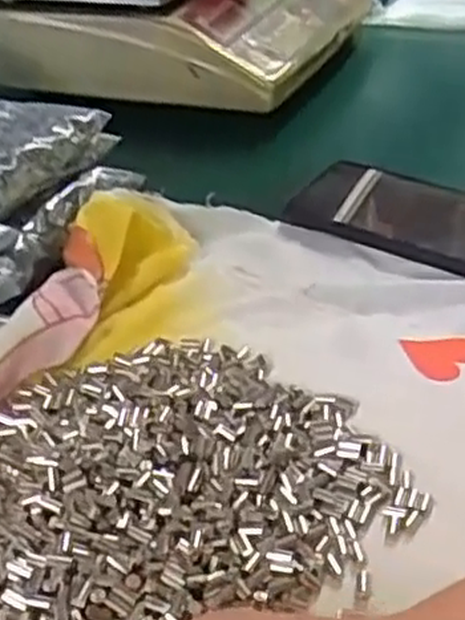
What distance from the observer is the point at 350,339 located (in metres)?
0.480

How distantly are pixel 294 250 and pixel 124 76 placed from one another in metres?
0.286

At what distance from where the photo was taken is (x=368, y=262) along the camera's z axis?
54.5 centimetres

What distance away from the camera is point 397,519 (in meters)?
0.365

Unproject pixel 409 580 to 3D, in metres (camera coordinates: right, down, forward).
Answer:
(0.075, 0.114, 0.341)

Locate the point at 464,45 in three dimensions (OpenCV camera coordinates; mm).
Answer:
(229, -257, 862)

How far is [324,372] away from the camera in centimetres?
45.7

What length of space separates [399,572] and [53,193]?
0.326m

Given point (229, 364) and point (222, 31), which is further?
point (222, 31)

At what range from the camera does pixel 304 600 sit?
333mm

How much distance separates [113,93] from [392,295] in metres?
0.388

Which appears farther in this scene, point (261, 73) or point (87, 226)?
point (261, 73)

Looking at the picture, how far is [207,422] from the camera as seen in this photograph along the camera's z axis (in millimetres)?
411

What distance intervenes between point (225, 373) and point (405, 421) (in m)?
0.101

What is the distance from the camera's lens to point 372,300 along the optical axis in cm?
50.1

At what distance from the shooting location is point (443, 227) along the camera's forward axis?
0.541 m

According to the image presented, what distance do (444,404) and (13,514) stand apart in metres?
0.221

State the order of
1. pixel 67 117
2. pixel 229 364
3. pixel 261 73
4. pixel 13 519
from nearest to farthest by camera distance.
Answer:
pixel 13 519, pixel 229 364, pixel 67 117, pixel 261 73

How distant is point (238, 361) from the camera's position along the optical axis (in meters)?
0.473

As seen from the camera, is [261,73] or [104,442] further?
[261,73]

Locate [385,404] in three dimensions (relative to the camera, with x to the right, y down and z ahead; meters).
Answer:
(0.080, 0.049, 0.430)

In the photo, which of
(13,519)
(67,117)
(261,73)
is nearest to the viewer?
(13,519)

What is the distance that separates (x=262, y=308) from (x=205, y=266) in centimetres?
6.7
